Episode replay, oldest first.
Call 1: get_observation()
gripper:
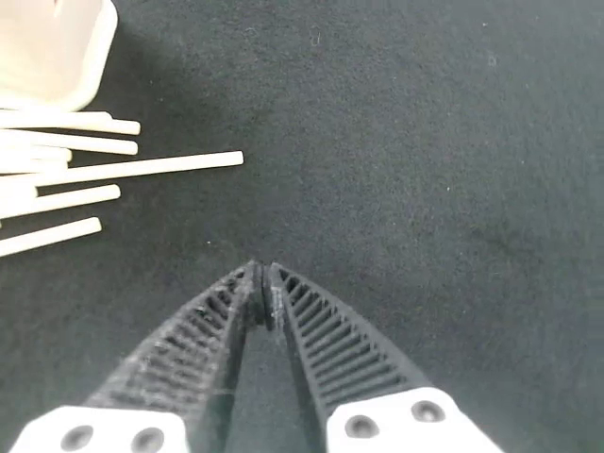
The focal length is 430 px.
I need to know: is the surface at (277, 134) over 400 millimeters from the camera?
no

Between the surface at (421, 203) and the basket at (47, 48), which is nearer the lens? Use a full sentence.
Of the basket at (47, 48) and the surface at (421, 203), nearest the camera position is the basket at (47, 48).

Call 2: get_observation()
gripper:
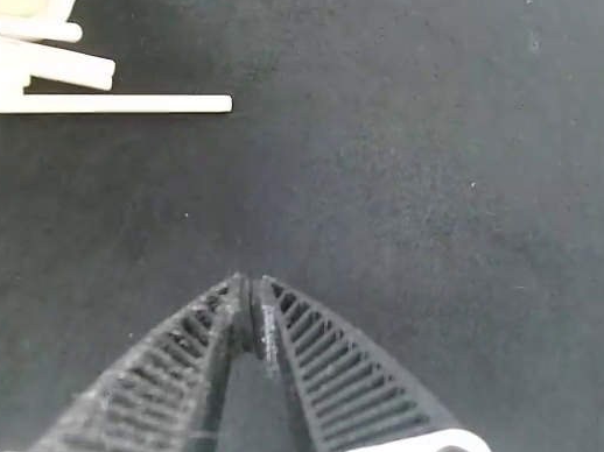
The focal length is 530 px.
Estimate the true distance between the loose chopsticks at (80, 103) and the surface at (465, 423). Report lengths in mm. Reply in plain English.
Straight-line distance, the loose chopsticks at (80, 103) to the surface at (465, 423): 171 millimeters.

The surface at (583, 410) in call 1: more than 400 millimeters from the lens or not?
no

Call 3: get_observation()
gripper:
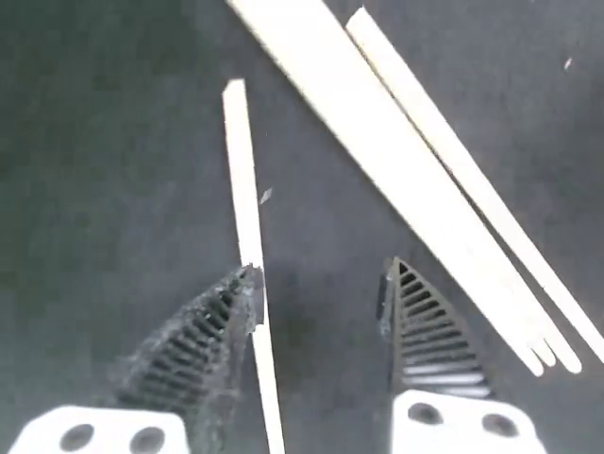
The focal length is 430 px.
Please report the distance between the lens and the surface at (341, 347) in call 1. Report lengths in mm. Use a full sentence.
The scene depth at the surface at (341, 347) in call 1 is 97 millimeters.

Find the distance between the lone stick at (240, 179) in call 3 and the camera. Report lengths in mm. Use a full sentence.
In camera coordinates, the lone stick at (240, 179) in call 3 has a depth of 137 millimeters.

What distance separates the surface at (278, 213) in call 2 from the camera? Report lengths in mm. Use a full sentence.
The z-distance from the camera to the surface at (278, 213) in call 2 is 188 millimeters.

